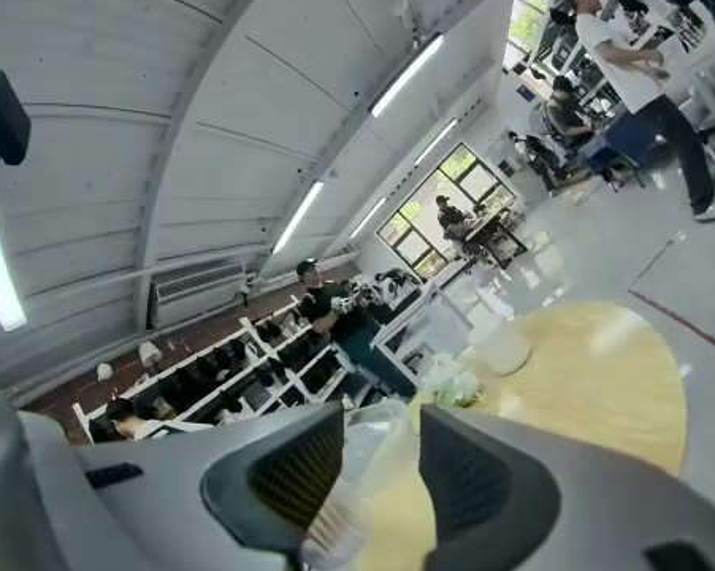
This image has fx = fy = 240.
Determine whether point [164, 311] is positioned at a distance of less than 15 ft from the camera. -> yes
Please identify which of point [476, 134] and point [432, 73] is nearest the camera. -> point [432, 73]
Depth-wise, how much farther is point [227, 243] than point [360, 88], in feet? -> 2.2
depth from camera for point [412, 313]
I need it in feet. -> 5.8
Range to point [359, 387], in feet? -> 10.5
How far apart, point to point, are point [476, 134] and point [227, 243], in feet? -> 16.6
